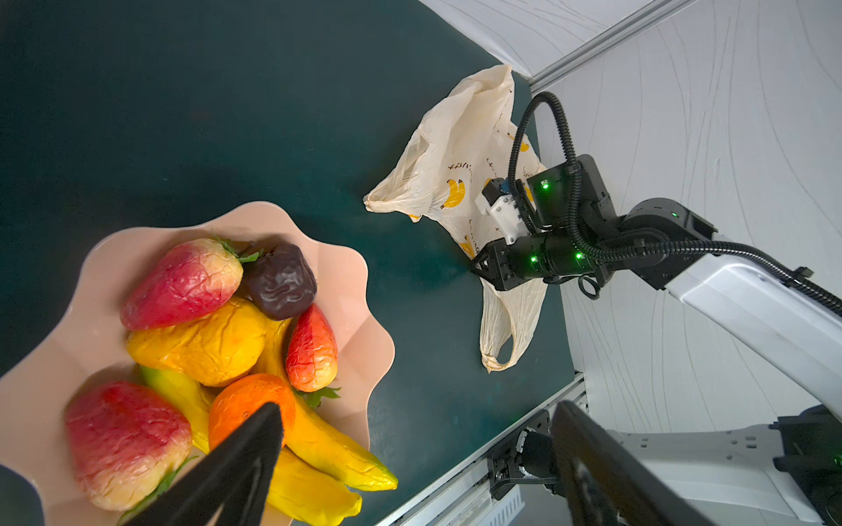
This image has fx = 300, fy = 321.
<question>Would you say the wrinkled orange fruit is left or right of the gripper? Format: JSON</question>
<answer>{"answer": "left"}</answer>
<question>Distance from the end of the fingers to the plastic bag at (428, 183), please. (in inches) Format: JSON</question>
<answer>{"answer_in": 12.2}</answer>
<question>How far left/right must the TCP travel to sit in line with the pink scalloped plate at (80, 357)? (in inches) Format: JSON Positive means left.</question>
<answer>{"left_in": 8.3}</answer>
